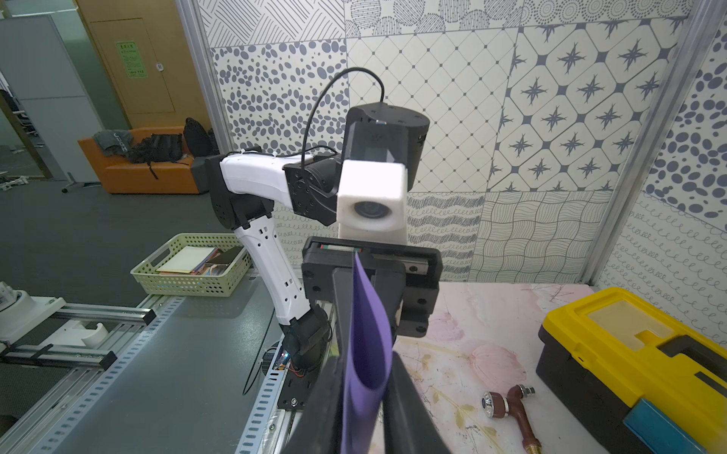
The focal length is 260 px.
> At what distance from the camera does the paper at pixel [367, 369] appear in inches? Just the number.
3.6
